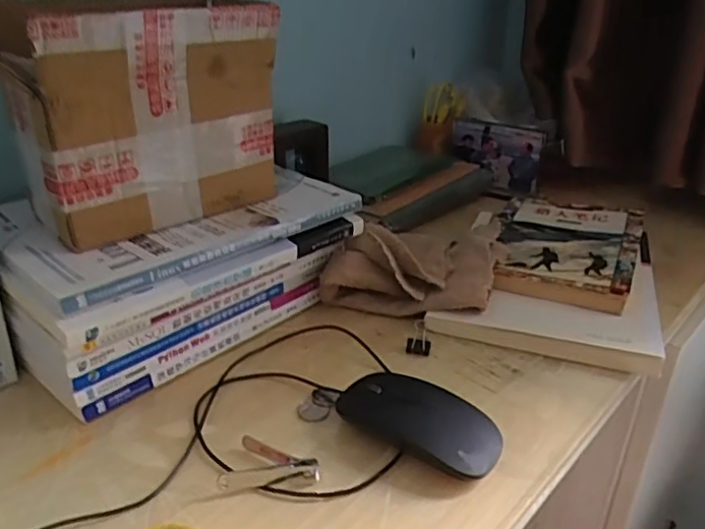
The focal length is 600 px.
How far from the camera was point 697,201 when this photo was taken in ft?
2.357

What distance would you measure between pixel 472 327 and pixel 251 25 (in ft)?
0.956

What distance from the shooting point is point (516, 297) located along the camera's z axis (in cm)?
54.7

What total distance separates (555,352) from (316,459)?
0.218 m

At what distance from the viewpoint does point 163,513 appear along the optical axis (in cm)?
34.3

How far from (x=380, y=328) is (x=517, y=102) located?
1.966 ft

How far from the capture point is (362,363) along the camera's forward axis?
47.4 centimetres

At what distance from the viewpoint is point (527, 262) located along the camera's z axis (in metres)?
0.574

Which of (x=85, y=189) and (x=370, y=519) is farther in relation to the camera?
(x=85, y=189)

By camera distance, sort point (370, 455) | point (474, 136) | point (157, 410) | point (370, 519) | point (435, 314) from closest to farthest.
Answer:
point (370, 519) < point (370, 455) < point (157, 410) < point (435, 314) < point (474, 136)

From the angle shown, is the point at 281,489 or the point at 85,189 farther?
the point at 85,189

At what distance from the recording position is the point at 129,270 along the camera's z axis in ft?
1.293

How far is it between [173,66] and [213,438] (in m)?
0.251

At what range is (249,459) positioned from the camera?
383 mm

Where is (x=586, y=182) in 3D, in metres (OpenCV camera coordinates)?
(0.327, -0.114, 0.837)

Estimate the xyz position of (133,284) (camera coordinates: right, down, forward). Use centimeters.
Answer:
(-14.1, 1.3, 38.7)

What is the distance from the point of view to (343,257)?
535mm

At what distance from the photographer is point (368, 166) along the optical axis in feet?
2.414

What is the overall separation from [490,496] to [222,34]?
0.351m

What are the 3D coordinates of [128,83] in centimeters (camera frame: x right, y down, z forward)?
(-14.6, -11.8, 39.3)

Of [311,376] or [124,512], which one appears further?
[311,376]

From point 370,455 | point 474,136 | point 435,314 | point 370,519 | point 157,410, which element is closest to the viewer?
point 370,519

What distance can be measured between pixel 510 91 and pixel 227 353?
680 millimetres
